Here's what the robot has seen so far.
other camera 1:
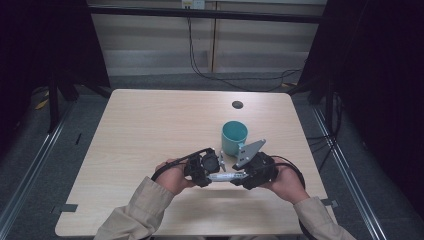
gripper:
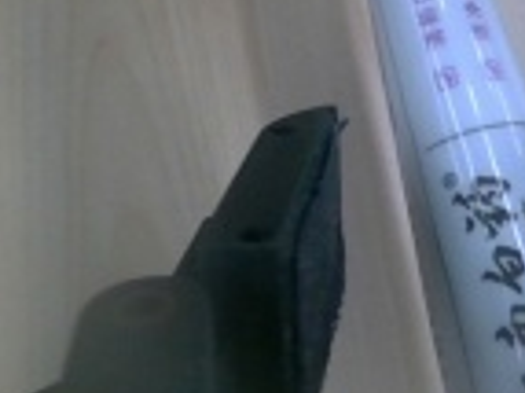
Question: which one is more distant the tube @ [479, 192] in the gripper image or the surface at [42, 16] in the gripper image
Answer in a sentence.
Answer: The surface at [42, 16] in the gripper image is further.

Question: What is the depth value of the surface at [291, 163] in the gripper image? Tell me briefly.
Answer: 89 mm from the camera.

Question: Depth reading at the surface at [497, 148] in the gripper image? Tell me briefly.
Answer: Maybe 97 mm.

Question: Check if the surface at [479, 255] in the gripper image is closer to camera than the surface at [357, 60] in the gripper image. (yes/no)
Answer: yes

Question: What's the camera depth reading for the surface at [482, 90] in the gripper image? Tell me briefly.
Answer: Estimated at 100 mm.

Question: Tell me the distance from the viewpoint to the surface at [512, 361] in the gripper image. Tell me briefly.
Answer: Around 89 mm.

